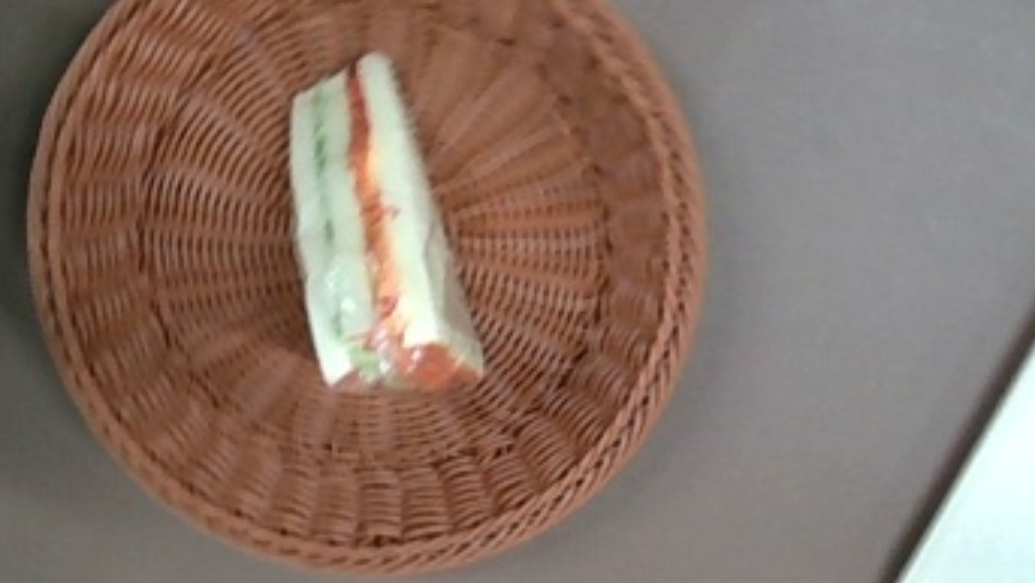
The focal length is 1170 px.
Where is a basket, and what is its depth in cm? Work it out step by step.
Position in the image: (556, 146)
Endpoints: (31, 235), (704, 235)
Size in pixels = 704 - 31 = 673 px
Physical size ≈ 29.0 cm
Distance = focal length * physical size / size in pixels = 1170 * 29.0 / 673 = 50.4 cm
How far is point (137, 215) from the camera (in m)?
0.544
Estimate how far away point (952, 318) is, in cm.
55.8
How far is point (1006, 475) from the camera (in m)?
0.574
